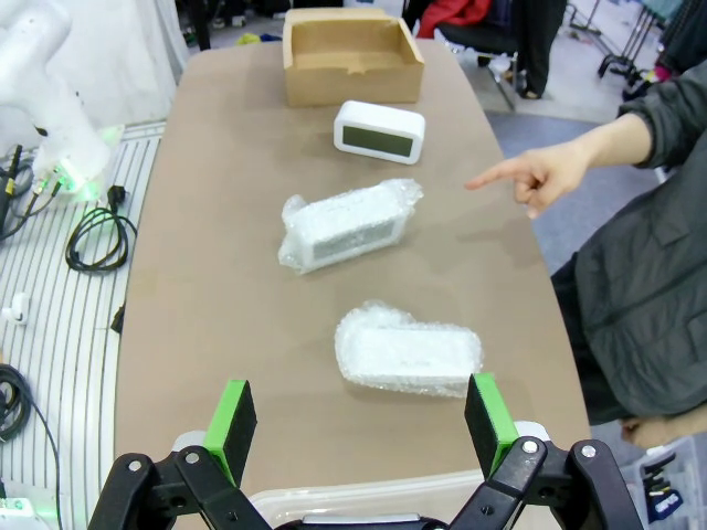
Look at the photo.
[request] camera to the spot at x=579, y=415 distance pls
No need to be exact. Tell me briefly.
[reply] 44 cm.
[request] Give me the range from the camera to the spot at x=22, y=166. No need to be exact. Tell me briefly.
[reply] Estimated at 78 cm.
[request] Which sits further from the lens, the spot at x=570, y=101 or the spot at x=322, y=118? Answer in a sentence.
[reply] The spot at x=570, y=101 sits farther back.
